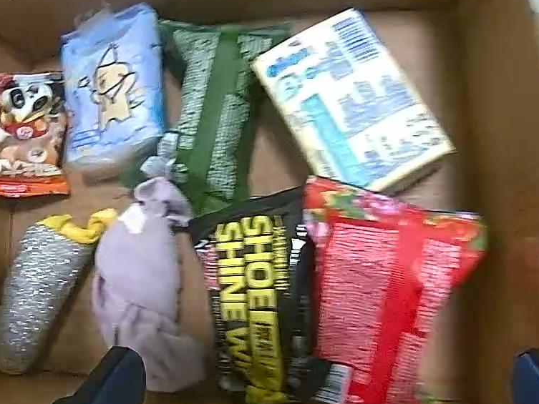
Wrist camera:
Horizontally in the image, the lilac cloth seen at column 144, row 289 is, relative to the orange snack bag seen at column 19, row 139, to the right.
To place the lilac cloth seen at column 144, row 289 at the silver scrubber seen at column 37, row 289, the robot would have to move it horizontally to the left in the image.
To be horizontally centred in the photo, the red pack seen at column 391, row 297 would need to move left.
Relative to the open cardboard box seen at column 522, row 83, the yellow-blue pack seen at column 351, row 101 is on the left in the image.
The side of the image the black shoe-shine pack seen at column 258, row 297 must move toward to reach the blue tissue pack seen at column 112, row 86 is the left.
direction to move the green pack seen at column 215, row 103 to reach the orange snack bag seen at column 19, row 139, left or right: left
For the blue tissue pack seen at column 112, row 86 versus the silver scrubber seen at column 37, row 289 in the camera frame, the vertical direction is up.
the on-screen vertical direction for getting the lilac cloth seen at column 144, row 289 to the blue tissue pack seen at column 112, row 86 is up
